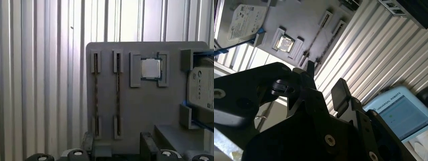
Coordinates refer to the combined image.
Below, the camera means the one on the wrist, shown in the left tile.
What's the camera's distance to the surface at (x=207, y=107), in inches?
11.6 in.
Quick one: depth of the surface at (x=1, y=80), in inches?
13.8 in.
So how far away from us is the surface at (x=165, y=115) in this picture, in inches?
14.2 in.
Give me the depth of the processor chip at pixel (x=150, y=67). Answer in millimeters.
344 mm.
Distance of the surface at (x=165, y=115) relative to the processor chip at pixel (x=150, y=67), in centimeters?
8.9 cm.
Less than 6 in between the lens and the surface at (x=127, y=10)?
No.
